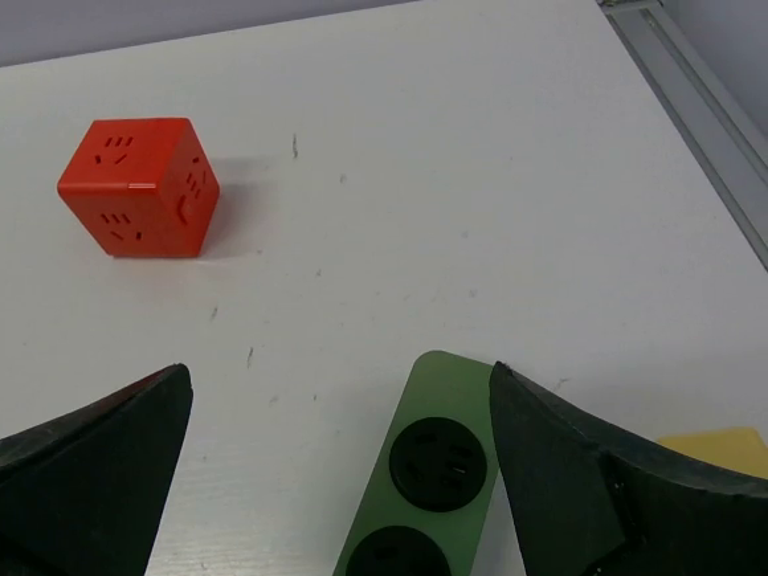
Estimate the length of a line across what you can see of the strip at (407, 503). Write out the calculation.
Actual size ~ 4.4 cm
Opposite edges: (367, 488), (481, 530)
Apparent size = sqrt((481 - 367)**2 + (530 - 488)**2) = 121 px
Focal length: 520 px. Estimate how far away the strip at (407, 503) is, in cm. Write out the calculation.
Distance from the camera = focal length * actual size / apparent size = 520 * 4.4 / 121 = 18.9 cm
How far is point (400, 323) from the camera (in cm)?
26.8
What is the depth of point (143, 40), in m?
0.453
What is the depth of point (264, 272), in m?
0.296
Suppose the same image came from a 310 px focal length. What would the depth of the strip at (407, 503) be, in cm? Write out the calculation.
Distance from the camera = focal length * actual size / apparent size = 310 * 4.4 / 121 = 11.3 cm
